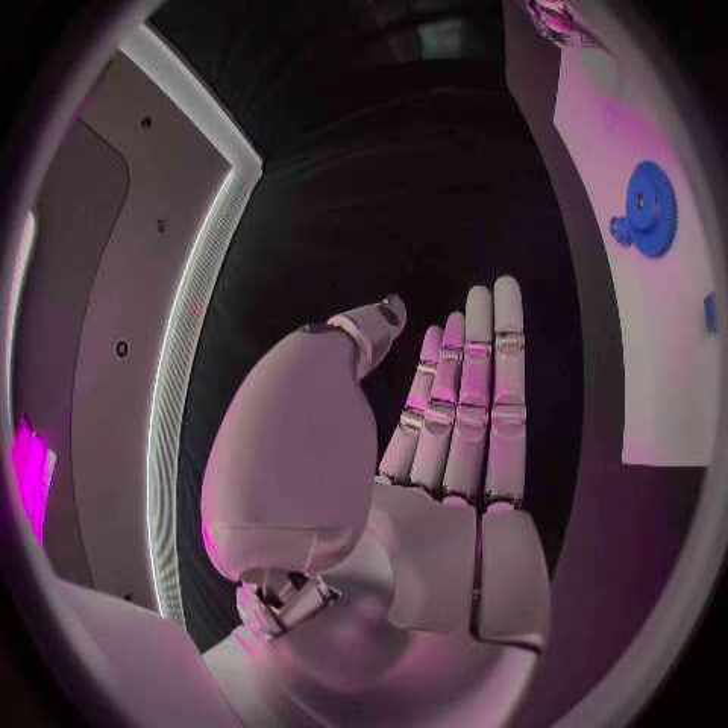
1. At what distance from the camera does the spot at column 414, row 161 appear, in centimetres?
The spot at column 414, row 161 sits 68 centimeters from the camera.
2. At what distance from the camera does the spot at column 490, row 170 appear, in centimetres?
The spot at column 490, row 170 sits 54 centimeters from the camera.
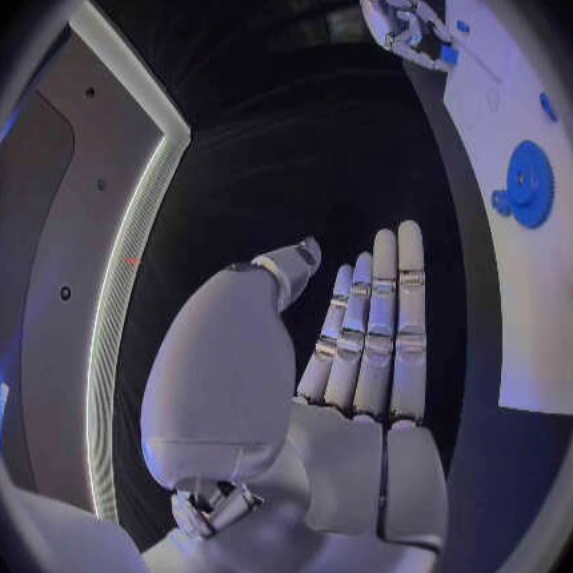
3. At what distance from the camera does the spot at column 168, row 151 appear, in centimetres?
The spot at column 168, row 151 sits 115 centimeters from the camera.
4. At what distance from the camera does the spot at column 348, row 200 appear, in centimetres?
The spot at column 348, row 200 sits 60 centimeters from the camera.
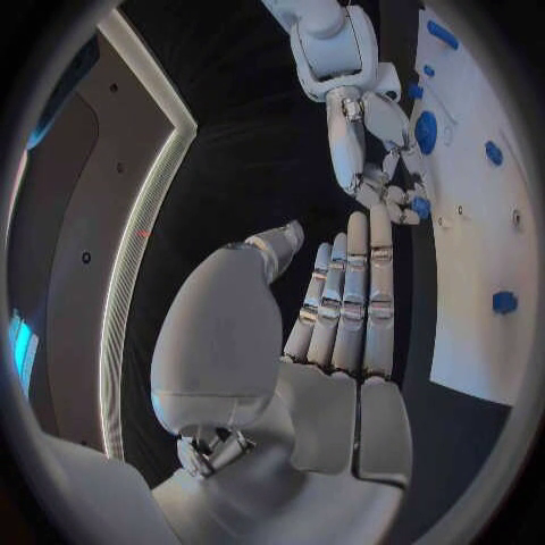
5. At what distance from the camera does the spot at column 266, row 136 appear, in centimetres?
The spot at column 266, row 136 sits 86 centimeters from the camera.
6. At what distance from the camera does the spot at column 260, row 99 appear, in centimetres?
The spot at column 260, row 99 sits 104 centimeters from the camera.
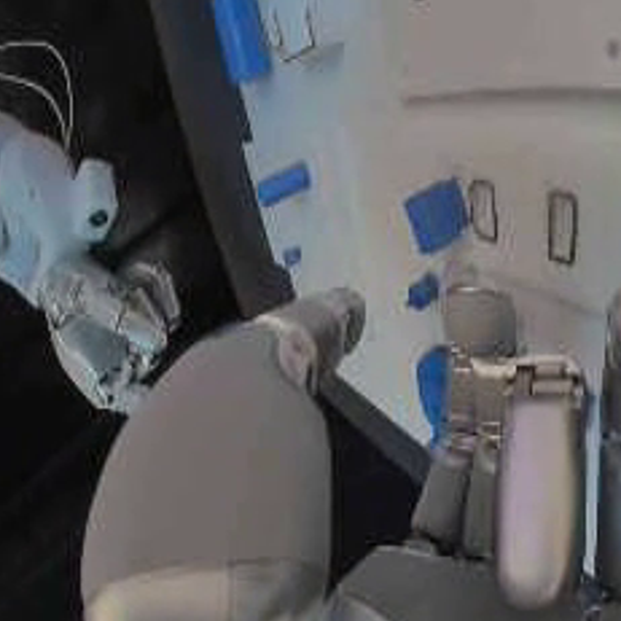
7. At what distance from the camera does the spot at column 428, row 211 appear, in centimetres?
The spot at column 428, row 211 sits 14 centimeters from the camera.
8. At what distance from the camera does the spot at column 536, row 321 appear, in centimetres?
The spot at column 536, row 321 sits 14 centimeters from the camera.
